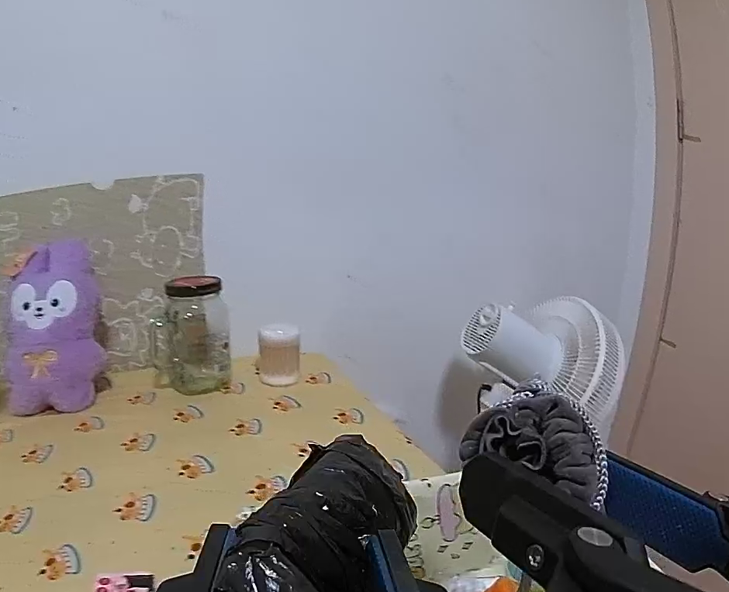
Is the surface at <248, 421> more distant from the camera than 50 inches?

No

How much farther off is the surface at <159, 372> than the surface at <588, 555> (inches)?

The depth of the surface at <159, 372> exceeds that of the surface at <588, 555> by 22.5 inches.

Is the surface at <573, 161> nearer the camera than the surface at <76, 143>, or is it the reverse?

Weighing the surface at <573, 161> against the surface at <76, 143> for camera distance, the nearer is the surface at <76, 143>.

If I'm looking through this camera, how far away is the surface at <202, 502> (inches)?

Looking through the camera, the surface at <202, 502> is about 14.0 inches away.

I'd like the distance from the camera to the surface at <435, 266>. [inches]

In camera coordinates, the surface at <435, 266> has a depth of 33.2 inches.

